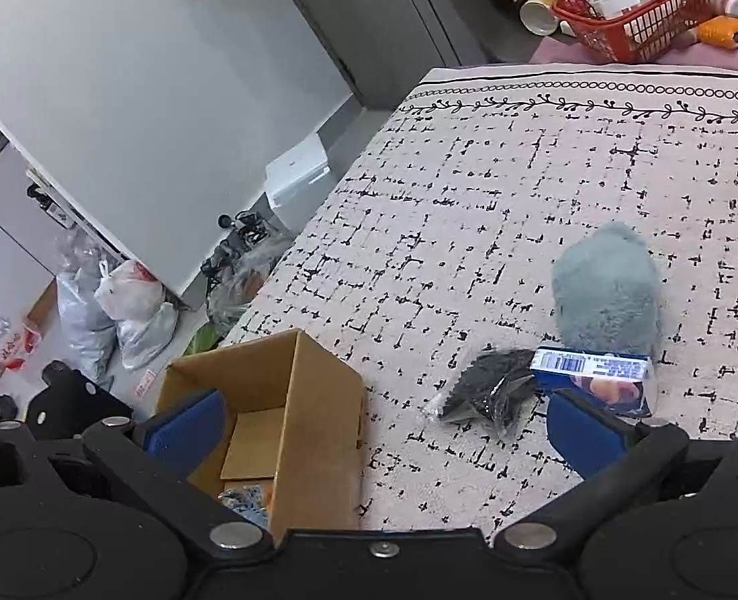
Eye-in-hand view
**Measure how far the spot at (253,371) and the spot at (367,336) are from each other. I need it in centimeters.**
10.6 cm.

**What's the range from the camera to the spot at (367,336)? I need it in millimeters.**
444 mm.

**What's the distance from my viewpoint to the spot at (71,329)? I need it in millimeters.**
1478 mm.

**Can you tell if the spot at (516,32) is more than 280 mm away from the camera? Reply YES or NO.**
YES.

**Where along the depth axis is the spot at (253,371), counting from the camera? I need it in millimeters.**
402 mm.

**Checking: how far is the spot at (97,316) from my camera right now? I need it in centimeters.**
146.3 cm.

